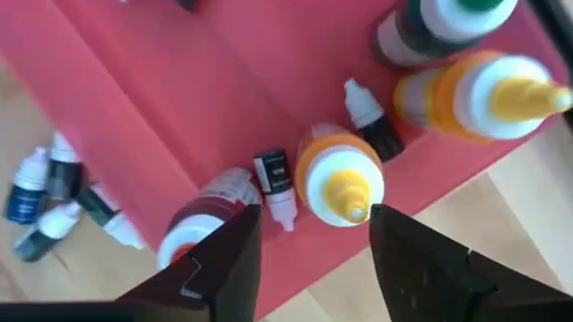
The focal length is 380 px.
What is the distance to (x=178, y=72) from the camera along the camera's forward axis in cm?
22.6

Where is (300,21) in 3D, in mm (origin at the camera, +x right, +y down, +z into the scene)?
(8, -81, 218)

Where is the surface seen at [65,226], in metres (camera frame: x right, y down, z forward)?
(-0.135, 0.040, 0.229)

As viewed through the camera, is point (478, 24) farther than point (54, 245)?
No

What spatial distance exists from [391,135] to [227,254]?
0.154 meters

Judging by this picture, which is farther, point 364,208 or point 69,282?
point 69,282

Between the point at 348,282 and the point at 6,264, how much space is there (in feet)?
0.748

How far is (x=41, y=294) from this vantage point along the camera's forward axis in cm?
25.2

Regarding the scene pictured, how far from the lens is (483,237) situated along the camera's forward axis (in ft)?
0.762

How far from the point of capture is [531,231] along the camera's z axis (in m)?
0.230

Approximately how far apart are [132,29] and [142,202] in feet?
0.349

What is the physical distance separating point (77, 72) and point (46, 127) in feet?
0.135

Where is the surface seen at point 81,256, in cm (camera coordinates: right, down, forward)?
(-13.5, 6.3, 24.7)

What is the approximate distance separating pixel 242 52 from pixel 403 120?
102mm

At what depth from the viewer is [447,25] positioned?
12.8 centimetres

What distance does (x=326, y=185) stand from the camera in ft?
0.441

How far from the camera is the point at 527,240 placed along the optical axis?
0.759ft

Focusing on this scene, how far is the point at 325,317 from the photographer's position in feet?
0.805

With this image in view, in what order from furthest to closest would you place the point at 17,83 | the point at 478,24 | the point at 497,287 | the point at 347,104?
the point at 17,83 → the point at 347,104 → the point at 478,24 → the point at 497,287

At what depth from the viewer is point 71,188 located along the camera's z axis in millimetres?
224

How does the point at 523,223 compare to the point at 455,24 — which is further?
the point at 523,223

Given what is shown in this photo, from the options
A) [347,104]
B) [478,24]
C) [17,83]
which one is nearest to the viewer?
[478,24]

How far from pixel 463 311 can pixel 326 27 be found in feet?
0.608
